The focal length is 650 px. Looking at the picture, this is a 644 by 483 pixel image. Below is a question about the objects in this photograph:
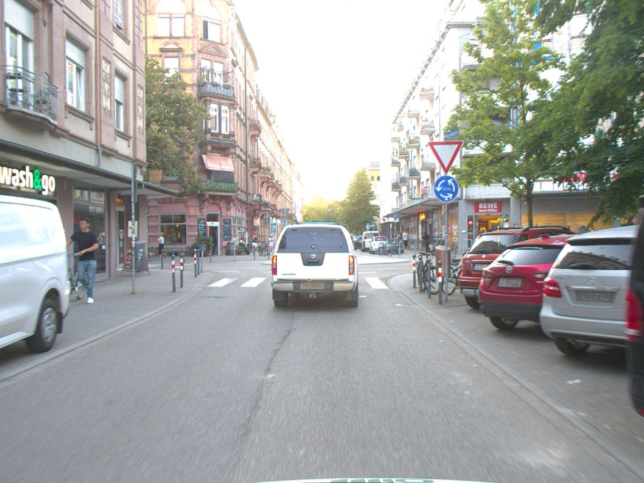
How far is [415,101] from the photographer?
5823cm

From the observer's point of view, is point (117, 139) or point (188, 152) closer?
point (117, 139)

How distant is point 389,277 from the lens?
23071 mm

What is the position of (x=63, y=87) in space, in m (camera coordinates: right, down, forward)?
(-7.33, -4.16, 18.73)

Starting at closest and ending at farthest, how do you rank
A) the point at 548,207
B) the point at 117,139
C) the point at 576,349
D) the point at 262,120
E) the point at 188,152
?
the point at 576,349 < the point at 117,139 < the point at 548,207 < the point at 188,152 < the point at 262,120

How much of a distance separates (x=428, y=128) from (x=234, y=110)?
15.8 meters

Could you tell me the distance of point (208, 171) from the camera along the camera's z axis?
5005 centimetres

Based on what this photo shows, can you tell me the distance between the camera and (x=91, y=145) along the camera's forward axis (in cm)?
2098

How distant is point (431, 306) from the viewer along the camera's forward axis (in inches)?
550

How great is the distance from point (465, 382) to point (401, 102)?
213ft

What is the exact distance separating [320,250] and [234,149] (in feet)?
124

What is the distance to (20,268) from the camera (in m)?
7.73

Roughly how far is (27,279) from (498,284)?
21.6 ft

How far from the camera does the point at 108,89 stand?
2254cm

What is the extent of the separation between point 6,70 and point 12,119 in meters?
1.16

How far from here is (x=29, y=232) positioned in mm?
8225

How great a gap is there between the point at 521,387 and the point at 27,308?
19.0 feet

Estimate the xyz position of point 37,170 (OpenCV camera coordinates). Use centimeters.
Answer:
(-679, -162, 1579)

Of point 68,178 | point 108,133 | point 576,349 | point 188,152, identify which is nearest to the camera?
point 576,349

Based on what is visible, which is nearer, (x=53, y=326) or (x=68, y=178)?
(x=53, y=326)

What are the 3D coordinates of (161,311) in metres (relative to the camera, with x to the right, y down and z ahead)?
(-3.24, 1.35, 13.25)

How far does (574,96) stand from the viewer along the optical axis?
588 inches

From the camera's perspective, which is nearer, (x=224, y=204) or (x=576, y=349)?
(x=576, y=349)
